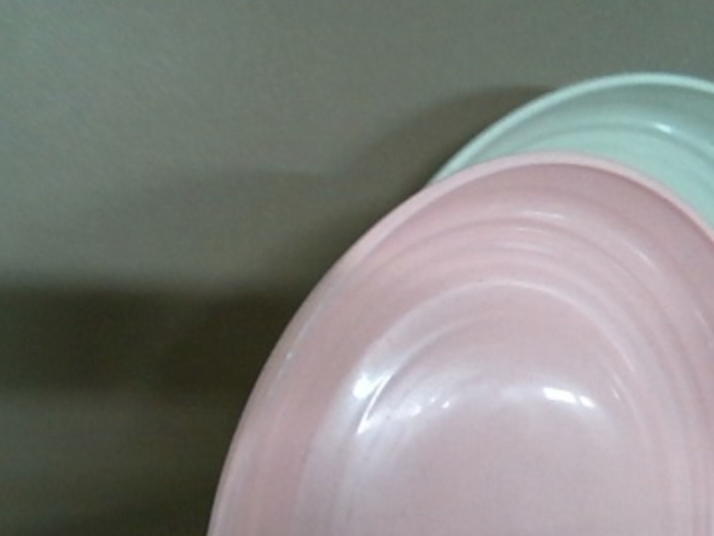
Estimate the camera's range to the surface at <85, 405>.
214 mm
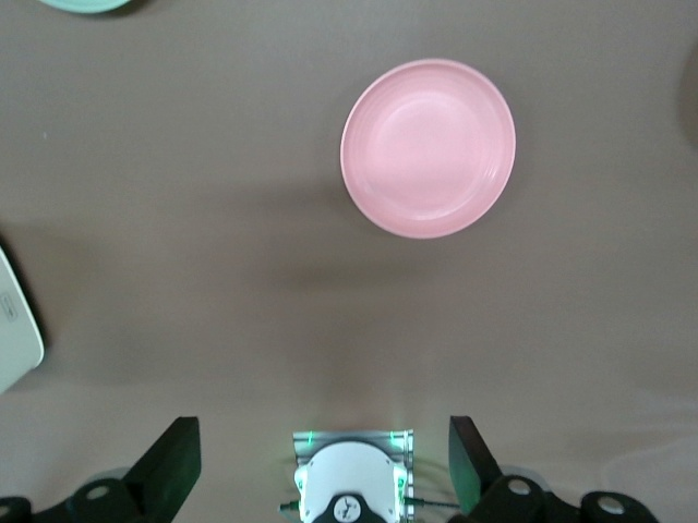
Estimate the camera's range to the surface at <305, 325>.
595 mm
